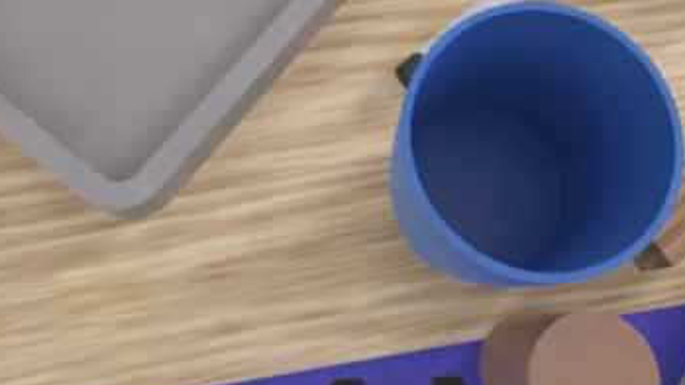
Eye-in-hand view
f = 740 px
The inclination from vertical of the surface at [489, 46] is 1°.
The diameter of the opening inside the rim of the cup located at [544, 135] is 6.0 cm.
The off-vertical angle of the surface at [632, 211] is 1°.
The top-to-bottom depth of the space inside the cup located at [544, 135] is 7.1 cm.
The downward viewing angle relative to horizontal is 80°.
